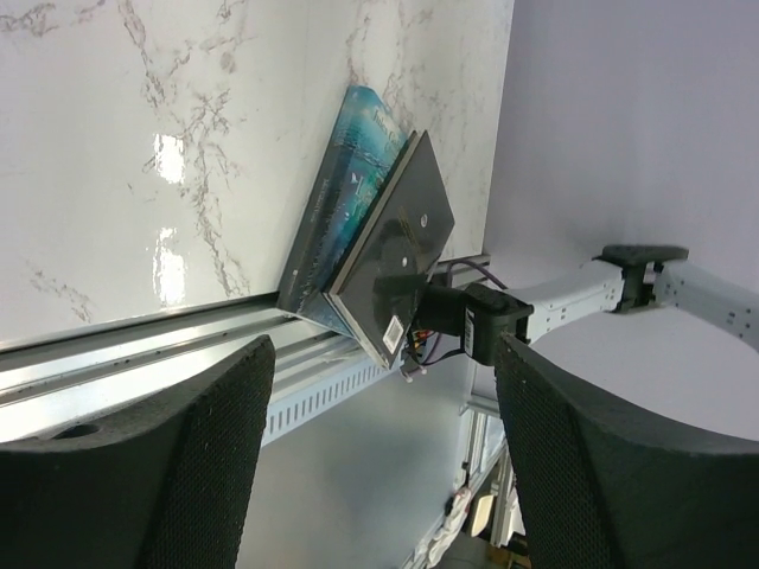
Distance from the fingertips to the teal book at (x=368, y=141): thirty-two centimetres.
